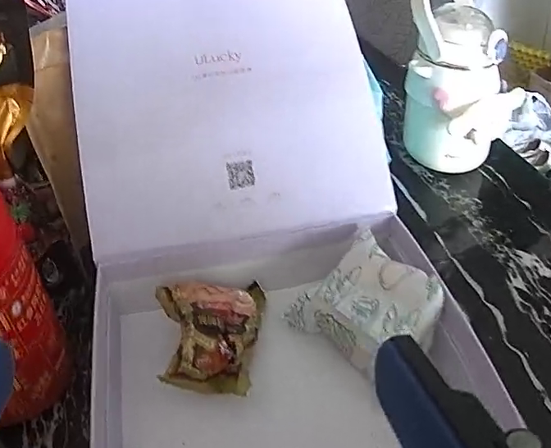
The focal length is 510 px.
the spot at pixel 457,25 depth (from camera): 17 inches.
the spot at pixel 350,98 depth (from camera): 15 inches.
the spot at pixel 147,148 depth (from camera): 14 inches.
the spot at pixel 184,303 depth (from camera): 13 inches.
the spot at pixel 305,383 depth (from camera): 13 inches.
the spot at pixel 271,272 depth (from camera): 15 inches.
